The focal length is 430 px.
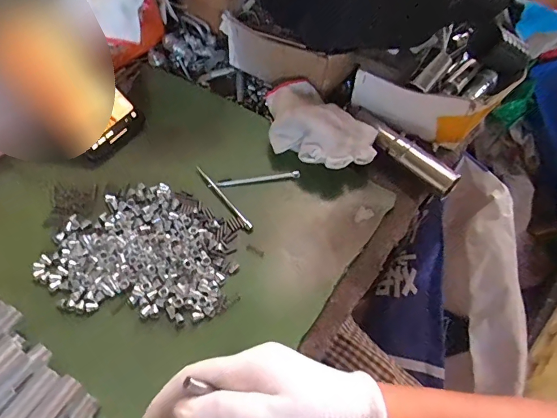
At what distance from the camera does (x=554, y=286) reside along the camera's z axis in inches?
35.08

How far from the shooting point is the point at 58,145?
418 mm

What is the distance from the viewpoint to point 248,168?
42.5cm

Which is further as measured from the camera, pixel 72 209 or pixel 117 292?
pixel 72 209

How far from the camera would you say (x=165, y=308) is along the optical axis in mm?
344

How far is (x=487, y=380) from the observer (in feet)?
1.901

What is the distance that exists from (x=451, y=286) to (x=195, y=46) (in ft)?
1.839

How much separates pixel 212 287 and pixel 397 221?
0.601 ft

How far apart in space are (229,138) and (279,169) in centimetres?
6.4

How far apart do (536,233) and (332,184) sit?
680 mm

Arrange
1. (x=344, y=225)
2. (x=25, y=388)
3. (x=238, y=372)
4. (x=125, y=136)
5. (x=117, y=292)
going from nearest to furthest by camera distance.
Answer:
1. (x=238, y=372)
2. (x=25, y=388)
3. (x=117, y=292)
4. (x=344, y=225)
5. (x=125, y=136)

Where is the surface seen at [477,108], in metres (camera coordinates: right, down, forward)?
(0.190, -0.096, 0.414)

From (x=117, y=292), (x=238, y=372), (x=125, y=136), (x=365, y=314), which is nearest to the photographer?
(x=238, y=372)

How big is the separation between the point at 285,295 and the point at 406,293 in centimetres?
31.7

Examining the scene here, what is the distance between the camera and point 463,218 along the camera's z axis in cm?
69.5

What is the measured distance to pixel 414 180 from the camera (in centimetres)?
42.0

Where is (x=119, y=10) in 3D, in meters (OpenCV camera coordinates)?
(-0.163, -0.203, 0.433)

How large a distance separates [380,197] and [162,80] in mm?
283

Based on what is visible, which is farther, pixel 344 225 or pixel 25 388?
pixel 344 225

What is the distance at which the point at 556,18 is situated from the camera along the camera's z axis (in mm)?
614

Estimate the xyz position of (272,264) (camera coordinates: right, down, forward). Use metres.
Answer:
(-0.005, 0.048, 0.370)

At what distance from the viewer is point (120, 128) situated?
442mm

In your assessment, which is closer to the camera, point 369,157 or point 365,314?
point 369,157
